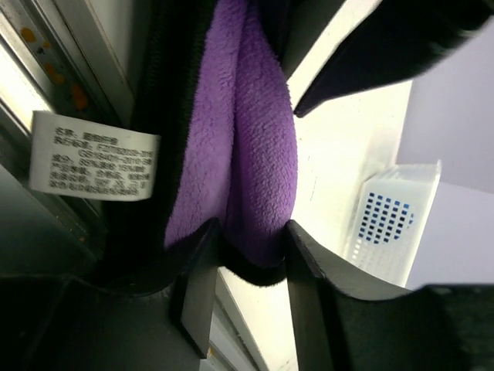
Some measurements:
The straight-line distance between the gripper tips and the purple towel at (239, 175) is 1.3 inches.
The distance separating the perforated basket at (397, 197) from the fingertips is 14.9 inches.
Measured at the fingertips, my distance to the white label is 3.4 inches.
